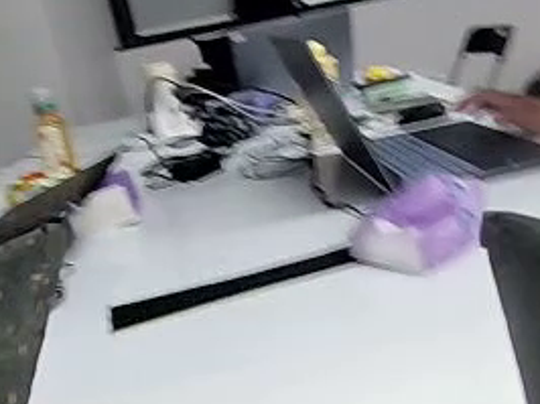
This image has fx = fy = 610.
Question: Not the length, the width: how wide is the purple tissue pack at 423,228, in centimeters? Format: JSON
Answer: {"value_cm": 8}

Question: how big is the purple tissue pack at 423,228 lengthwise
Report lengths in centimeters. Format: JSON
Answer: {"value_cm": 14}

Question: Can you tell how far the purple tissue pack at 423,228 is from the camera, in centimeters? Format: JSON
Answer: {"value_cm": 58}

